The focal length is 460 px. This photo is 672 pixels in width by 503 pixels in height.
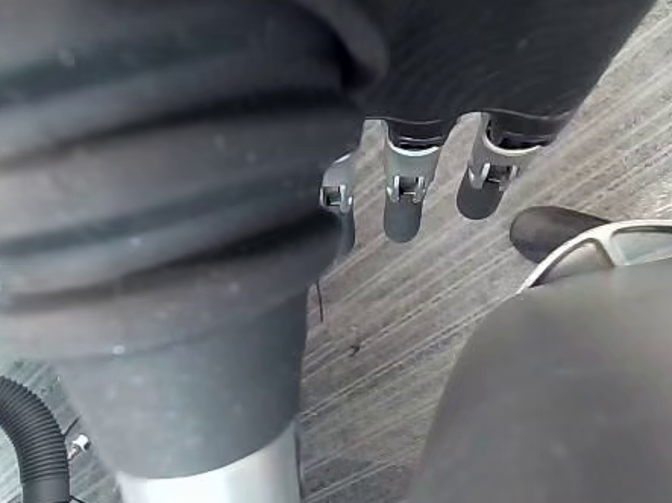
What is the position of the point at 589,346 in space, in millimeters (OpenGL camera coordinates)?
(71, -27, -137)

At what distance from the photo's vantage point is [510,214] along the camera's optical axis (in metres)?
0.622

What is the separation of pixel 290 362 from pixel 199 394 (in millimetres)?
17

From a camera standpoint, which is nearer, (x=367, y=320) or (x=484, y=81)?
(x=484, y=81)

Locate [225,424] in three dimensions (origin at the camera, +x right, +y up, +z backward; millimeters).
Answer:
(-19, -30, -75)

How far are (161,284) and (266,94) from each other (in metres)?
0.029

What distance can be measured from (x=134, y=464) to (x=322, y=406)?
67.1 cm

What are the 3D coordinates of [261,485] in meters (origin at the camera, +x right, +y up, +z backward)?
(-0.014, -0.044, -0.082)

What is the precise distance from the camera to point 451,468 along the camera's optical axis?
0.115 meters

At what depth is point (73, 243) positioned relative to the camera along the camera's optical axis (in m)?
0.057

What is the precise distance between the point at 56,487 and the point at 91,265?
0.600 m

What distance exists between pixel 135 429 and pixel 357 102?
66 millimetres

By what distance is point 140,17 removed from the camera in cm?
5.1

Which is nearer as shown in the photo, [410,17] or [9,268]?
[9,268]

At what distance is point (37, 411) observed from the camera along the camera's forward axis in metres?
0.504

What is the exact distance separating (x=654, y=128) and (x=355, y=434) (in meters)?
0.537

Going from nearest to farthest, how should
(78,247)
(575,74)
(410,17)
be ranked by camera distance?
1. (78,247)
2. (410,17)
3. (575,74)

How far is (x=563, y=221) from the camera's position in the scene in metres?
0.572

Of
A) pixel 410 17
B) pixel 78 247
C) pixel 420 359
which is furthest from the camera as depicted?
pixel 420 359

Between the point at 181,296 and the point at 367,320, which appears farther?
the point at 367,320

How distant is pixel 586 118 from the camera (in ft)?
1.951

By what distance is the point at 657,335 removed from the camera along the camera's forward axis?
134mm

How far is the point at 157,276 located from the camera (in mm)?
62
